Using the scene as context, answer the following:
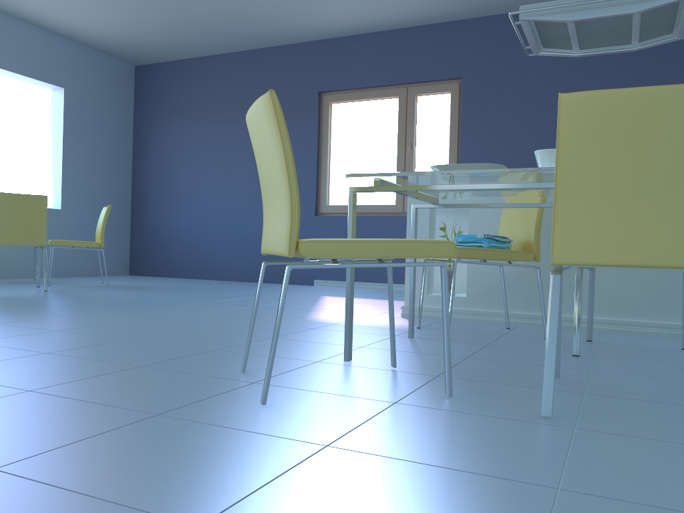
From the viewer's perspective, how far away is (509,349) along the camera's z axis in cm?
224

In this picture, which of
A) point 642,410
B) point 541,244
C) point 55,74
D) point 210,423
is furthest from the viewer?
point 55,74

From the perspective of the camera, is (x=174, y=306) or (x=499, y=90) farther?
(x=499, y=90)

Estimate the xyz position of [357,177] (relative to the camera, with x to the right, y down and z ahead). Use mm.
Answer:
(46, -244, 1829)

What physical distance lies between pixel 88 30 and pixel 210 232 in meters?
2.36

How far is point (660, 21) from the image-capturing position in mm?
3061

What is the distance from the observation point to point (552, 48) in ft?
11.5

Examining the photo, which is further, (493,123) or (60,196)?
(60,196)

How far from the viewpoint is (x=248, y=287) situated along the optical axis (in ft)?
17.9

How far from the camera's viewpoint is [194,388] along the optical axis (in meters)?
1.46

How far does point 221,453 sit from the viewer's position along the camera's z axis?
1.00m

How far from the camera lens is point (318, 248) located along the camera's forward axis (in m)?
1.33

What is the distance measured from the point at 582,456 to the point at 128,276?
20.9 feet

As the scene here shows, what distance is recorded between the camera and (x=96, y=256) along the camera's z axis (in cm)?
663

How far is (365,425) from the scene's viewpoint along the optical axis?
1.18 metres

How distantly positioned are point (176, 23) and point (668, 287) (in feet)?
16.1

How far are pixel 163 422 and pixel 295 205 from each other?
53 cm

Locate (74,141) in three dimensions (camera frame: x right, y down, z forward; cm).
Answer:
(-286, -123, 632)

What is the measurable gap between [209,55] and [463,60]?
2.89m

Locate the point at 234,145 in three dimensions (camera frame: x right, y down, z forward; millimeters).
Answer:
(-1175, -1211, 6451)

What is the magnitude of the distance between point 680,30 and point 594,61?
1.84 metres

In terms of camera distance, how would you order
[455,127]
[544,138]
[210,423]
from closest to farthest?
[210,423], [544,138], [455,127]

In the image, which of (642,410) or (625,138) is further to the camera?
(642,410)
